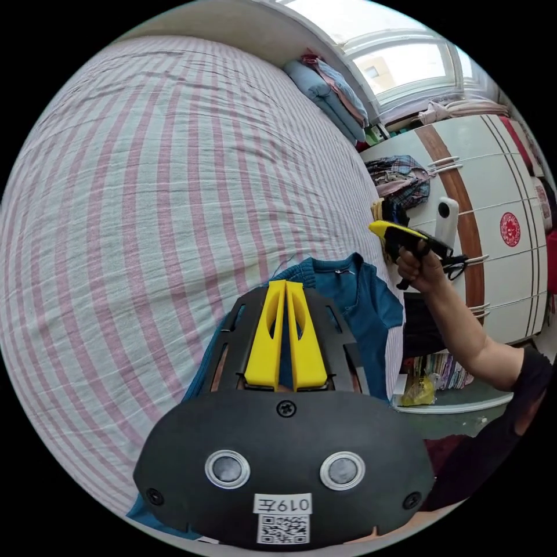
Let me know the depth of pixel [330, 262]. around 32.8 centimeters
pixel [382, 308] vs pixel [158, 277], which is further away pixel [382, 308]
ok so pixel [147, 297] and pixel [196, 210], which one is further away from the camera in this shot pixel [196, 210]
